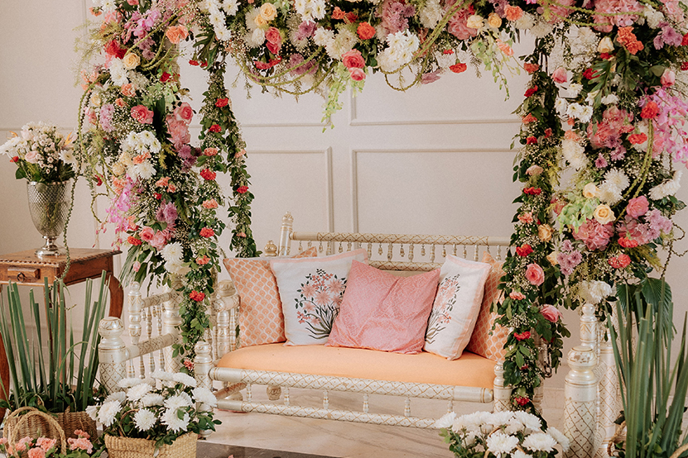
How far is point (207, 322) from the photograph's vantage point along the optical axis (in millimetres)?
3775

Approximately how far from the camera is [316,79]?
11.2 feet

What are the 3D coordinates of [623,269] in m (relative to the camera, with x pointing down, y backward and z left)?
(0.16, -2.92, -1.09)

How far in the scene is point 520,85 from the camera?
4.34 m

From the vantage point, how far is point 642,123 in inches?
112

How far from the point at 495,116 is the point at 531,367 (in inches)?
67.9

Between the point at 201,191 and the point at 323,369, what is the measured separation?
3.51 feet

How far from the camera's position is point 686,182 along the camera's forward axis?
4.06m

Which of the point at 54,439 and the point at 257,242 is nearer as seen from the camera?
the point at 54,439

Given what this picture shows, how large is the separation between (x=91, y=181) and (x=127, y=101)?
55 cm

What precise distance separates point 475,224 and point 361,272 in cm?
91

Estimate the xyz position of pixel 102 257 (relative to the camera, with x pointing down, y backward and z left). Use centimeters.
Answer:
(17, -458, 144)

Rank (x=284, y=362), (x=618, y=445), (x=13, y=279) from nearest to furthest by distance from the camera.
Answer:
(x=618, y=445) → (x=284, y=362) → (x=13, y=279)

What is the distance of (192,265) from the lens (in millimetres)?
3737

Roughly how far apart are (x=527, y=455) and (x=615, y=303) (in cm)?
75

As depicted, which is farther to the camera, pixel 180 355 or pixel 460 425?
pixel 180 355

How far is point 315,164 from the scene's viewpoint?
15.6ft

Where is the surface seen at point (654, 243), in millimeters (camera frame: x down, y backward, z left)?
(57, -2960, -1233)

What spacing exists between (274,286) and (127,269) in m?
0.75

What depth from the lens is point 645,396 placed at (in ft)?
8.48

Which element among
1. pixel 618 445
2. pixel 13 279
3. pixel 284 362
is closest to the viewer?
pixel 618 445

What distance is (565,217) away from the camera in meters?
2.96

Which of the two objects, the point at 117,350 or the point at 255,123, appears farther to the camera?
the point at 255,123
